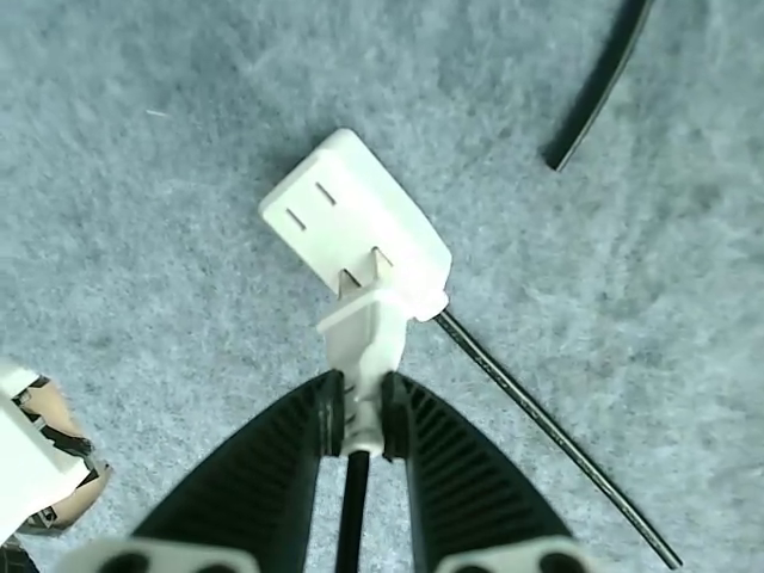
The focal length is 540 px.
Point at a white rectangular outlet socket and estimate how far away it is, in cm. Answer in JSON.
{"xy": [338, 208], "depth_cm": 13.4}
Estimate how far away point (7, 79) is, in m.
0.16
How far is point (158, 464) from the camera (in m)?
0.23
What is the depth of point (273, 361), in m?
0.19
